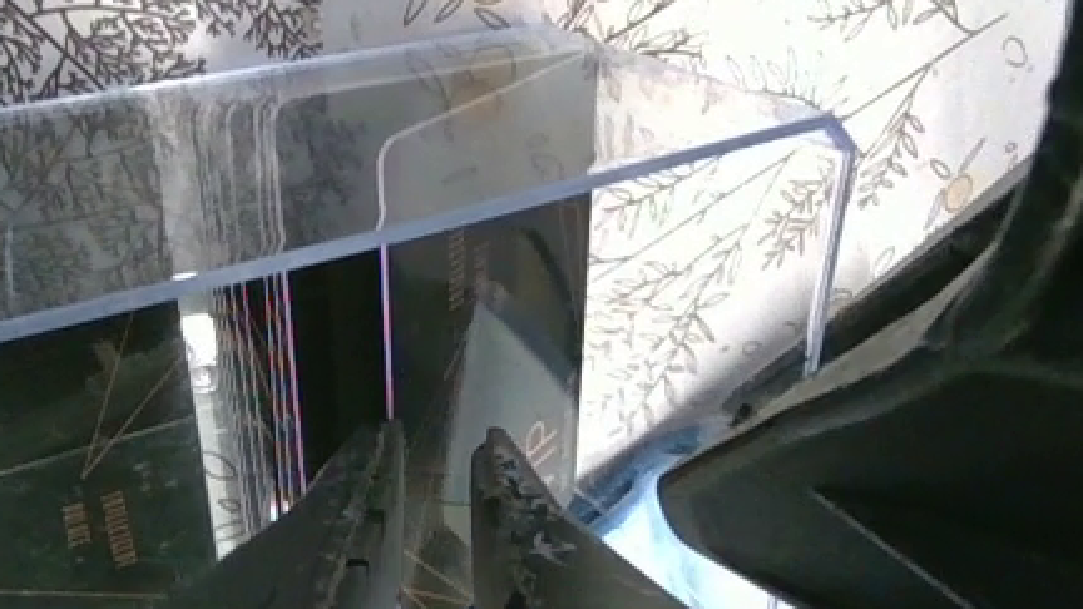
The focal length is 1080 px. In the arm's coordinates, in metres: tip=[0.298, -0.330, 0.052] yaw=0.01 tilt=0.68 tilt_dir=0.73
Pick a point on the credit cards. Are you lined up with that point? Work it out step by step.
Credit cards: at (8, 427)
Spot straight below the gripper: (337, 359)
Offset right in the picture ≈ -0.050 m
Offset up in the picture ≈ -0.001 m
Picture right, in the arm's axes = (cos(yaw), sin(yaw)) = (cos(0.01), sin(0.01)) = (1.000, 0.010)
Picture up, in the arm's axes = (-sin(yaw), cos(yaw)) = (-0.010, 1.000)
Move = offset right × picture right + offset up × picture up = -0.050 × (1.000, 0.010) + (-0.001) × (-0.010, 1.000) = (-0.050, -0.002) m
Target = tip + move = (0.298, -0.330) + (-0.050, -0.002) = (0.248, -0.332) m
Distance to move = √((-0.050)² + (-0.002)²) = 0.050 m
Lined up (within 0.02 m)? 0.050 ≥ 0.02, so no
